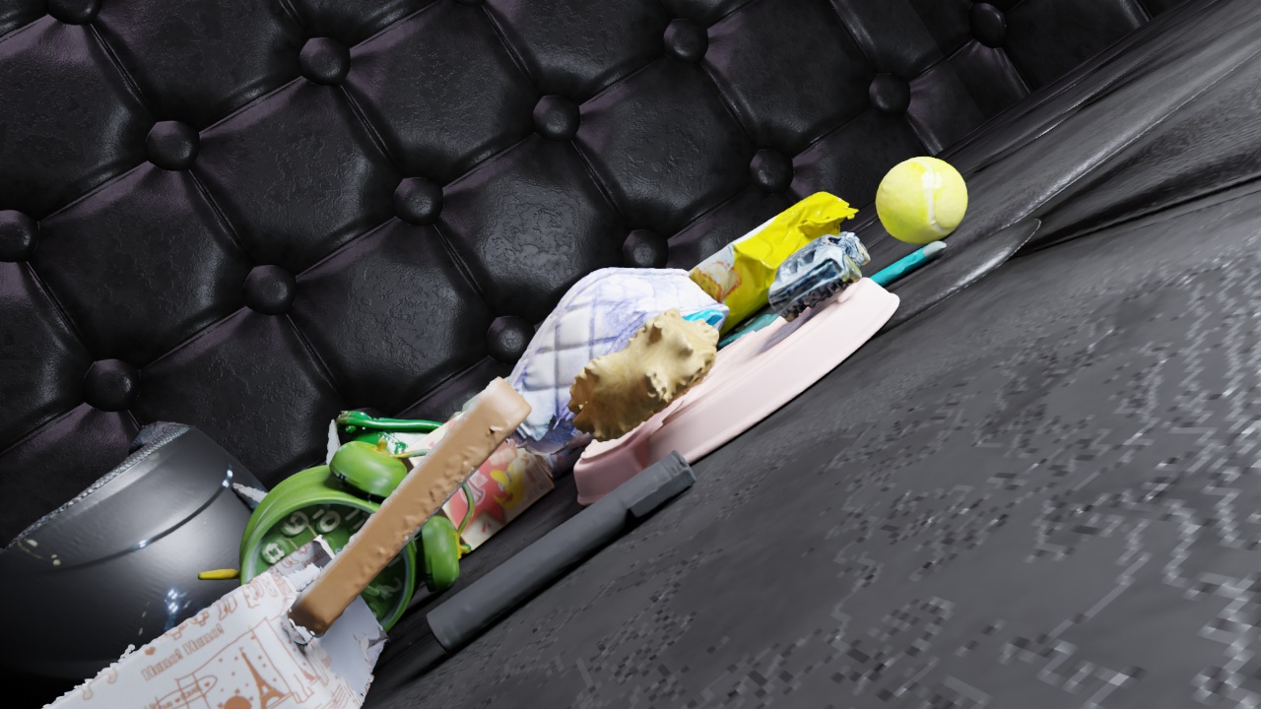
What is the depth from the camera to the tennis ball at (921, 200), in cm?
68.7
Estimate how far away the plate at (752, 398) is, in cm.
55.8
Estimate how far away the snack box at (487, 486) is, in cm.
72.8
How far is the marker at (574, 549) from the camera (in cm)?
39.6
